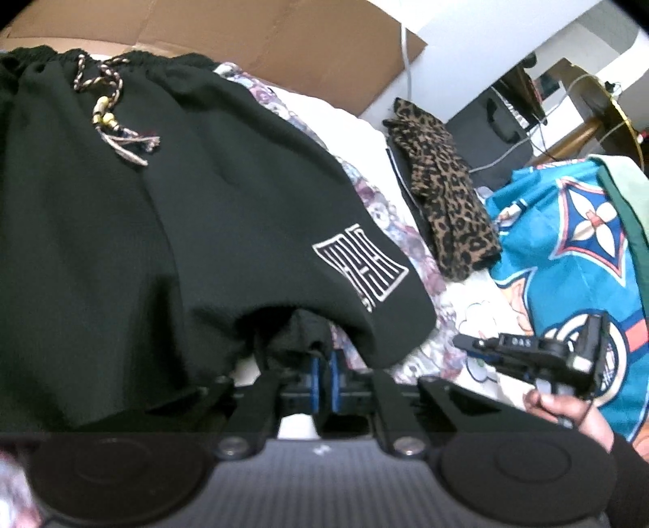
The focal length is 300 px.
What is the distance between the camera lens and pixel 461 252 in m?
0.435

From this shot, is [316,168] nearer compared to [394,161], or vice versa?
[316,168]

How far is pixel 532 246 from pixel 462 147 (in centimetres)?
50.3

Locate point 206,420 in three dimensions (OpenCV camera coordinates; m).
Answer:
(-0.032, 0.037, 0.071)

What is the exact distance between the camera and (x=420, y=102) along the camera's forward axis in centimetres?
52.7

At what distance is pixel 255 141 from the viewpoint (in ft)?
0.955

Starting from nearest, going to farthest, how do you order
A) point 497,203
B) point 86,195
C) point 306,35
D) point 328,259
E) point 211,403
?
1. point 211,403
2. point 86,195
3. point 328,259
4. point 306,35
5. point 497,203

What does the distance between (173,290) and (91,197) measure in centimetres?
9.2

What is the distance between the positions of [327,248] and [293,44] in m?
0.382

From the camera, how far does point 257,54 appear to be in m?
0.386

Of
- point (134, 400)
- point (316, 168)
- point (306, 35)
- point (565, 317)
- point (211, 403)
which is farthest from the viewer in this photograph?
point (565, 317)

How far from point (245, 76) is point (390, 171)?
27.2 centimetres

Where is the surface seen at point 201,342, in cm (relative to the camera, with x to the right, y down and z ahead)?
(-7.2, 3.5, 16.7)

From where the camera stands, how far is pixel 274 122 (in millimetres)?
298

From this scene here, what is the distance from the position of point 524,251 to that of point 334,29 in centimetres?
55.3

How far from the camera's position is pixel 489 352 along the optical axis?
12.18 inches

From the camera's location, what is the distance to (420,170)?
1.400 feet

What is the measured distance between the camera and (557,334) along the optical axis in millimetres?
467

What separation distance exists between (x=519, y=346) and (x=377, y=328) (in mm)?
162

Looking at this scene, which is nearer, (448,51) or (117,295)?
(117,295)

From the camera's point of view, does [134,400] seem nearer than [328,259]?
Yes

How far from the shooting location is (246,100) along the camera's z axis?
28.5cm

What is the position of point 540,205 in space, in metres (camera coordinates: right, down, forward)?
(0.430, -0.156, 0.465)
